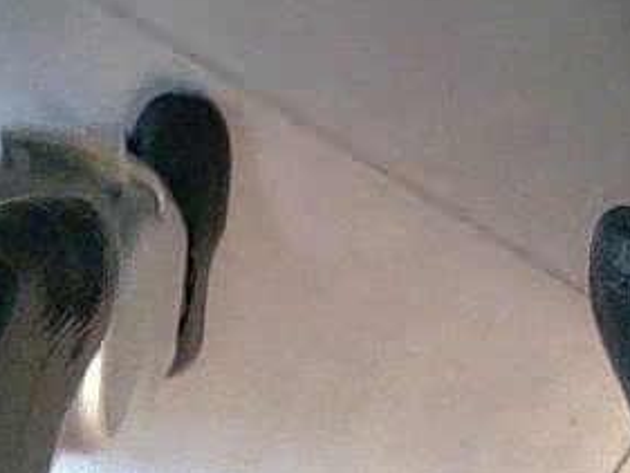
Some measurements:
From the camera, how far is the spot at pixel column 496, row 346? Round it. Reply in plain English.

From where the picture was taken, the spot at pixel column 496, row 346 is about 66 centimetres away.

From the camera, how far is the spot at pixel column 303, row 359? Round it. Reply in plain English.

From where the picture was taken, the spot at pixel column 303, row 359 is about 66 centimetres away.

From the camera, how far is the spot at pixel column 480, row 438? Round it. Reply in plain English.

From where the picture was taken, the spot at pixel column 480, row 438 is about 67 centimetres away.

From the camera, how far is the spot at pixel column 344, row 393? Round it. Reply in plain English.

From where the picture was taken, the spot at pixel column 344, row 393 is about 67 centimetres away.

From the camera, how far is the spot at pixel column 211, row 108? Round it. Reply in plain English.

From where the picture was taken, the spot at pixel column 211, row 108 is about 62 centimetres away.

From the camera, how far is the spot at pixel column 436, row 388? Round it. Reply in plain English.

From where the picture was taken, the spot at pixel column 436, row 388 is about 67 centimetres away.

